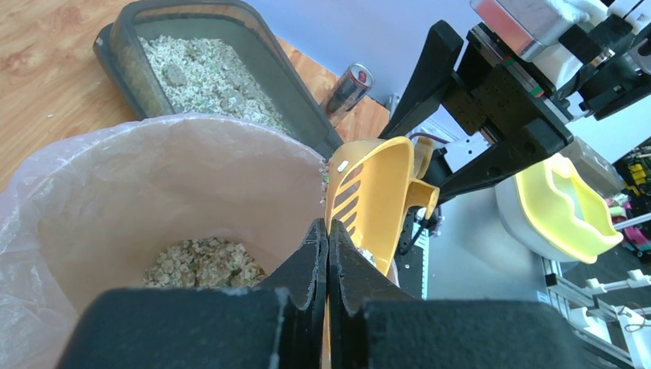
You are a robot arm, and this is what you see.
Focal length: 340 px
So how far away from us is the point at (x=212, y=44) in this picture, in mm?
approx. 576 millimeters
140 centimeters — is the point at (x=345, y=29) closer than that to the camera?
yep
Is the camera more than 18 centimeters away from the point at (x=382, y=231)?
yep
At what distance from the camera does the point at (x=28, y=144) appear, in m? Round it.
approx. 0.39 meters
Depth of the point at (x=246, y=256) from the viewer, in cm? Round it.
approx. 38 centimeters
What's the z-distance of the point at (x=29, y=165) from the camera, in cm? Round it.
approx. 16 centimeters
